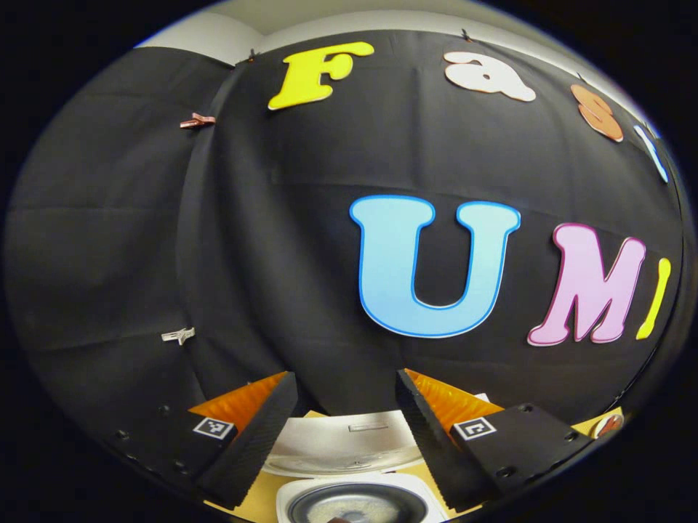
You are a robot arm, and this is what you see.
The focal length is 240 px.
The depth at the point at <365, 257> is 0.448m.
From the viewpoint of this photo, the point at <315, 114> is 0.435m away.
From the lens, the point at <204, 239> is about 0.533m away.
The point at <502, 296> lies at roughly 0.369m from the camera.
Of the point at <187, 165> and the point at <390, 129>, the one sitting further away is the point at <187, 165>.
The point at <509, 374> appears at a camera distance of 0.359m.
The distance separating the point at <509, 374> and the point at <187, 165> is roughly 1.013m.
The point at <390, 129> and the point at <365, 257> are 0.304m apart.
